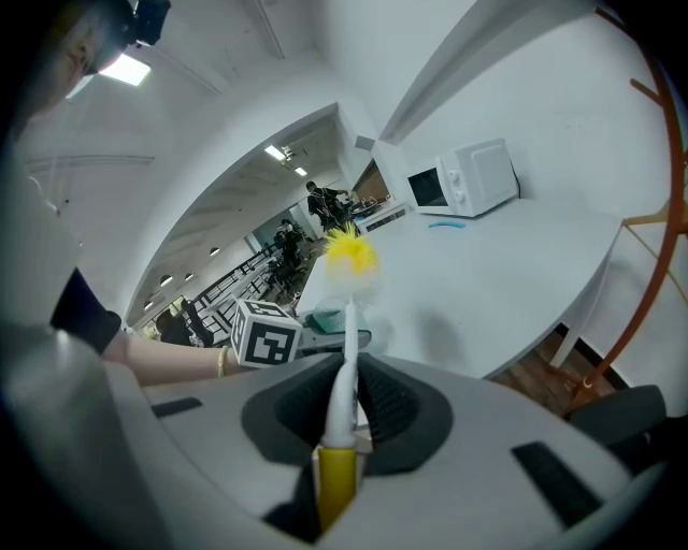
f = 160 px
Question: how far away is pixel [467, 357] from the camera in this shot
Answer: Approx. 17.5cm

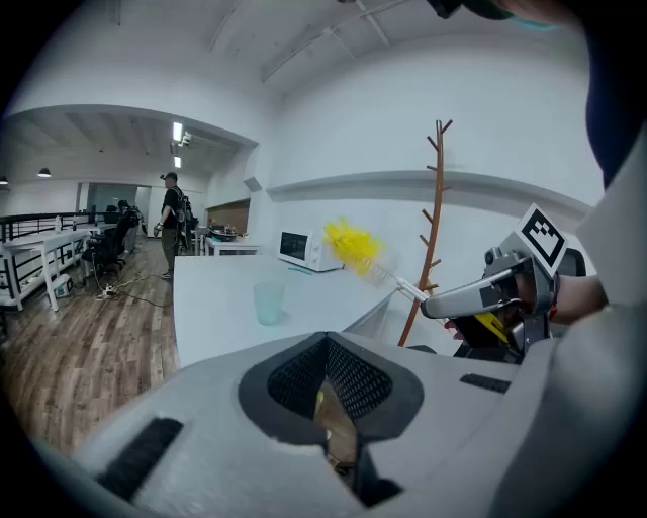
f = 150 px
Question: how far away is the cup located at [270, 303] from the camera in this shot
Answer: Approx. 34.8cm

